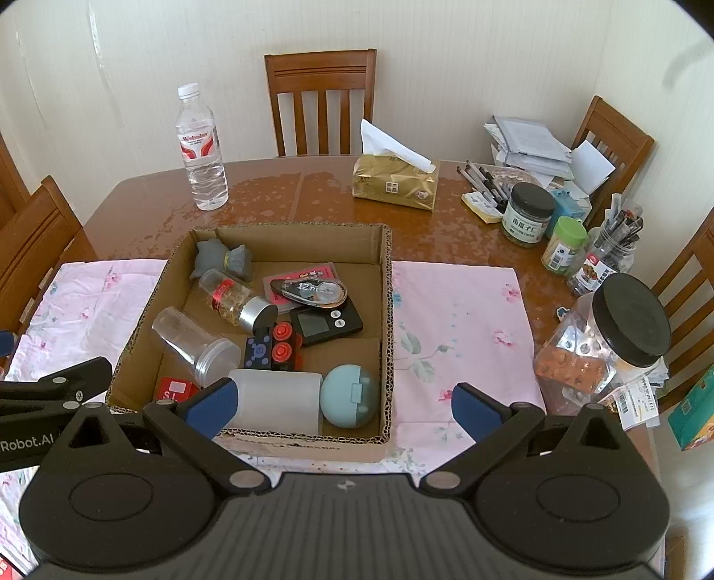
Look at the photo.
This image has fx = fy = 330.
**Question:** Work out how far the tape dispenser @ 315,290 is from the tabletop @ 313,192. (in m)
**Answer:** roughly 0.253 m

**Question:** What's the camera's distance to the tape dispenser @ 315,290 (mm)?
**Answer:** It's 361 mm away.

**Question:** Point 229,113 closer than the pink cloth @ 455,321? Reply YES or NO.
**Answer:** NO.

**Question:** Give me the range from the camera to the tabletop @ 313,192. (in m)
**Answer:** 0.541 m, roughly.

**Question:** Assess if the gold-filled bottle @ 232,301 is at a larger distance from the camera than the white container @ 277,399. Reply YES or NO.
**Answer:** YES.

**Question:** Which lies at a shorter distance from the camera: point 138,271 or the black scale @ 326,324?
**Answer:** The closer one is the black scale @ 326,324.

